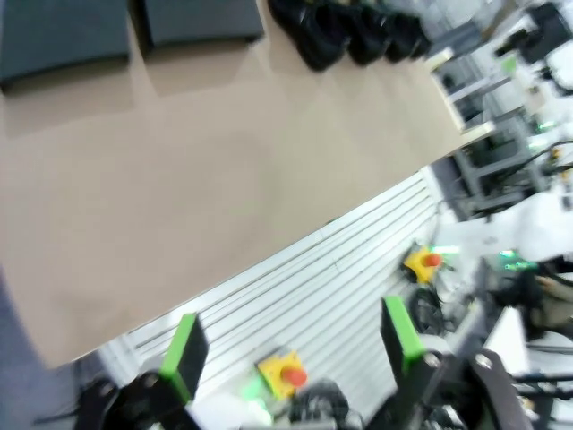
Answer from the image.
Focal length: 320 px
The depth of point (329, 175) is 61.4 cm.
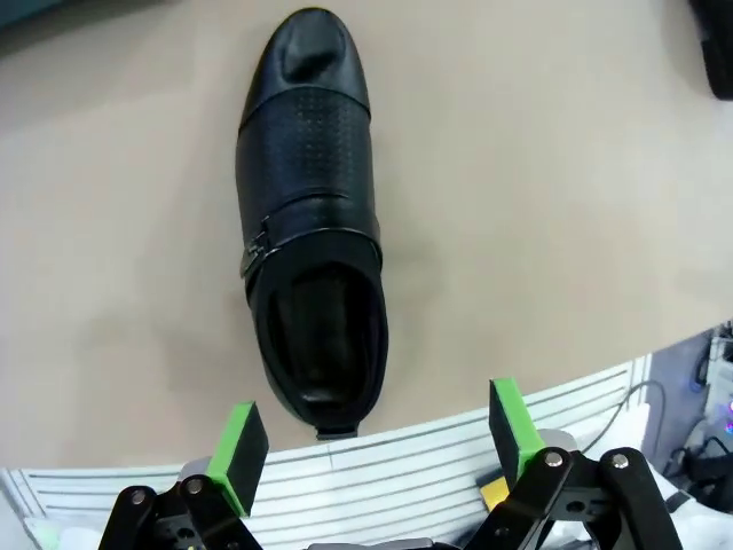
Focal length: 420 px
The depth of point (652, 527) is 6.5 cm.
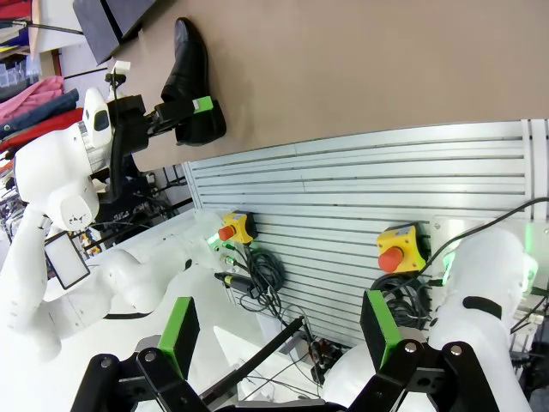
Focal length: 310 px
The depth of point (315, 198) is 71.1 cm.
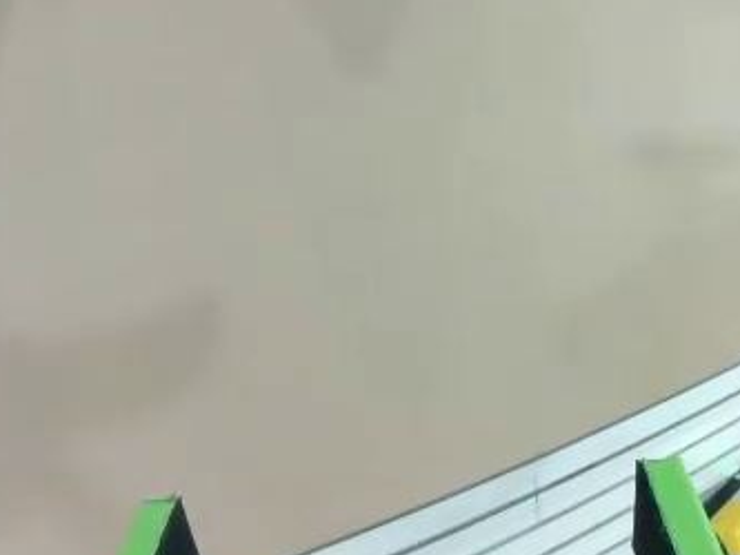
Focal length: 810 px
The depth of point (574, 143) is 43.2 cm.
